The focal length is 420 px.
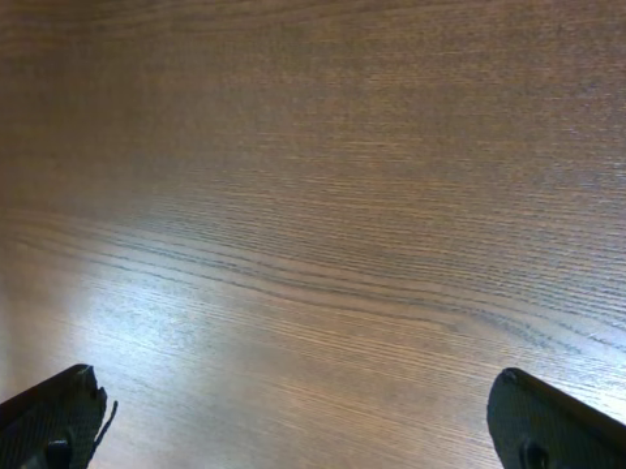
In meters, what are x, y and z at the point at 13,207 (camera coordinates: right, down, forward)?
(-0.274, -0.024, 0.372)

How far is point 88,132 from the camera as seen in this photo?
1.031 feet

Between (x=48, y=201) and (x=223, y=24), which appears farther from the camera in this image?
(x=48, y=201)

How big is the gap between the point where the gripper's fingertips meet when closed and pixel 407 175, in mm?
165

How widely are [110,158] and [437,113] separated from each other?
236 millimetres

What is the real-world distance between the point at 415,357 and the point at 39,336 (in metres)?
0.368

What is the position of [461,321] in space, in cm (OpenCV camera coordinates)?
(8.4, 5.0, 24.6)

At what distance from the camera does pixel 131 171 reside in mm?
308

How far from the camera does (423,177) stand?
232 millimetres

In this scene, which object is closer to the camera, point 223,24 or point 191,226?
point 223,24

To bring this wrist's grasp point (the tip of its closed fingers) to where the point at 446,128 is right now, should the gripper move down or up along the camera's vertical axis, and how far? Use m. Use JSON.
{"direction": "up", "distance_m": 0.089}

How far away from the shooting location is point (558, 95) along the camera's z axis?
200 mm

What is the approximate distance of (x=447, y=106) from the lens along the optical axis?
0.716 ft

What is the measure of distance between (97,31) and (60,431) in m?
0.295

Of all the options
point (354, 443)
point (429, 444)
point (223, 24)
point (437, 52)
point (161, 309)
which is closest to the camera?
point (437, 52)

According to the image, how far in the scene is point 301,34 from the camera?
0.774 ft

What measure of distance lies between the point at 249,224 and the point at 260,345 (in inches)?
3.56

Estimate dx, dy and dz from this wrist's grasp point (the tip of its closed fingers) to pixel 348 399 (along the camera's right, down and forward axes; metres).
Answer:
(0.028, 0.078, 0.194)

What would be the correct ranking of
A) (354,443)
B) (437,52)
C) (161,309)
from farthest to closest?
(161,309) → (354,443) → (437,52)

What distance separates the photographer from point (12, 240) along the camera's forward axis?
38.6cm

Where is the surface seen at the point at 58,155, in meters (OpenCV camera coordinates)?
(-0.207, -0.064, 0.333)

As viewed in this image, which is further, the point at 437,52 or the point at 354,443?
the point at 354,443

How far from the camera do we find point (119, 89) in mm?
293

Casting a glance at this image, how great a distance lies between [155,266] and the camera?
32.4 centimetres

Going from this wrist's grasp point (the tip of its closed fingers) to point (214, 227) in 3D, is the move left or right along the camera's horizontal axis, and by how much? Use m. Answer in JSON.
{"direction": "left", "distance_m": 0.064}

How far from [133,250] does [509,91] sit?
0.912ft

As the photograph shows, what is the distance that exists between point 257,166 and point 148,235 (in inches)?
4.45
